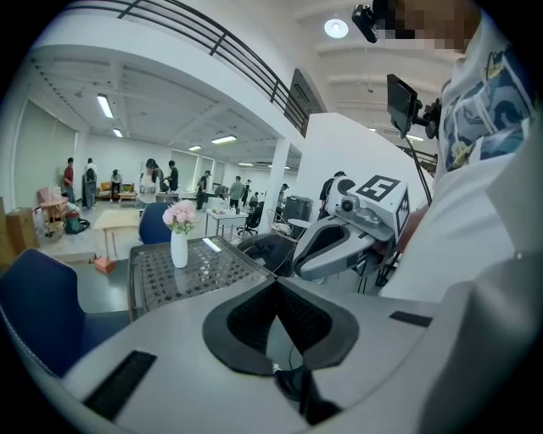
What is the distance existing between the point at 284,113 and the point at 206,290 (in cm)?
363.5

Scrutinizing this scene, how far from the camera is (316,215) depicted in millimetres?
3158

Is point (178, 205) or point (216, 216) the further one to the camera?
point (216, 216)

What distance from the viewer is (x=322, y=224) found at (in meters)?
0.19

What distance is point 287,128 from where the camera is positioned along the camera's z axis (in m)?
2.60

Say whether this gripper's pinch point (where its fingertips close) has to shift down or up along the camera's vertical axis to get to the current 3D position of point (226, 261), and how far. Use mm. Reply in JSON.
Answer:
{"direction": "down", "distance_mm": 210}

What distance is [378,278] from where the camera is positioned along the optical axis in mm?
1653

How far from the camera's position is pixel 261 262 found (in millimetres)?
1019

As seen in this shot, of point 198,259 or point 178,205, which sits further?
point 198,259

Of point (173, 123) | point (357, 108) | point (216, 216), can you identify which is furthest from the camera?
point (357, 108)

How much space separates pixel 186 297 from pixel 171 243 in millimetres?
245

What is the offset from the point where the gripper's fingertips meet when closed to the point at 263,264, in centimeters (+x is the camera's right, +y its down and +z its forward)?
(-8.8, 34.4, 90.1)

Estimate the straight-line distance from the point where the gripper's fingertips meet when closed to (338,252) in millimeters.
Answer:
78

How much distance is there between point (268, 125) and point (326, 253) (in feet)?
8.99

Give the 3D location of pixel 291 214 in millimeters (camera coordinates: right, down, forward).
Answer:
(421, -19, 2931)

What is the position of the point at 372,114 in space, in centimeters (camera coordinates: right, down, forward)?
(434.8, -441.9, 385.2)

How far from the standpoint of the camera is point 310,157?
3288 millimetres

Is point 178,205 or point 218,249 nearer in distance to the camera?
point 178,205

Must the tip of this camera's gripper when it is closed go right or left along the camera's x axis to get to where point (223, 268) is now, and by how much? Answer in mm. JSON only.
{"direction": "left", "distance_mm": 271}

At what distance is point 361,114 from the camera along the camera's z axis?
412.6 cm

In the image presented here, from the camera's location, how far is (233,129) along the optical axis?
3.05 m

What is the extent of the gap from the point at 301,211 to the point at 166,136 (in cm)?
555.8

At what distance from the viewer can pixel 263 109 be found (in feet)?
6.34

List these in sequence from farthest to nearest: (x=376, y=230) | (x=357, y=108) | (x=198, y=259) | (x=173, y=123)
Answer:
(x=357, y=108) > (x=173, y=123) > (x=198, y=259) > (x=376, y=230)

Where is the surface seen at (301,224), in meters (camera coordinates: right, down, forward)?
(0.481, 0.144, 2.134)

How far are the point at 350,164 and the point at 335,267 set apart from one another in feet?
11.38

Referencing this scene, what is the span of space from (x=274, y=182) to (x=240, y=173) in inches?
113.73
